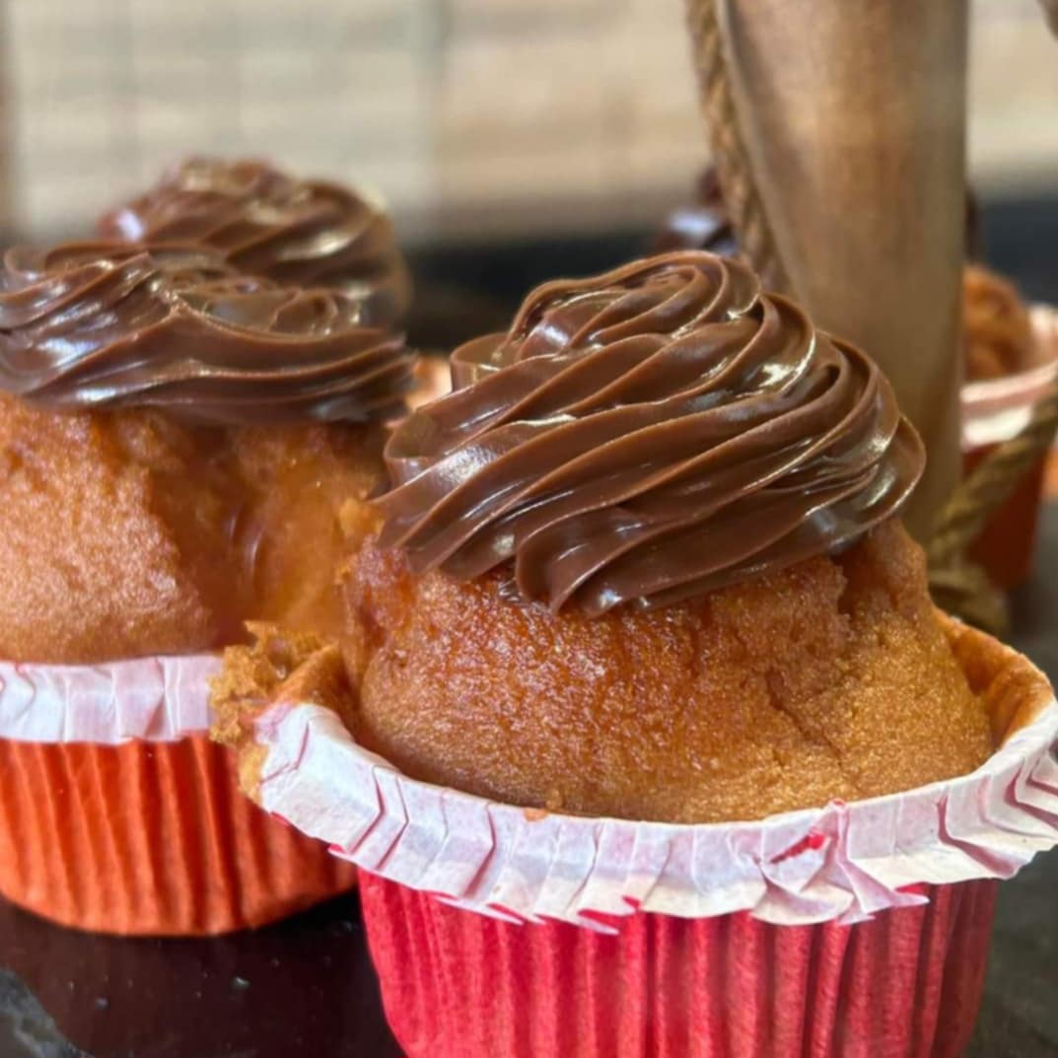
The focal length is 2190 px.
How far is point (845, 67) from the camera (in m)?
0.26
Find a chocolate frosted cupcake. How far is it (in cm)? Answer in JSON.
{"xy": [655, 565], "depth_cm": 20.6}
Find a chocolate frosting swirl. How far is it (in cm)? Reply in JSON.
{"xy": [647, 443], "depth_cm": 20.6}
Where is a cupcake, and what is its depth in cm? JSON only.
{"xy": [275, 230], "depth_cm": 31.3}
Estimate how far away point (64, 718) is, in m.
0.24
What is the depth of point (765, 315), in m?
0.22
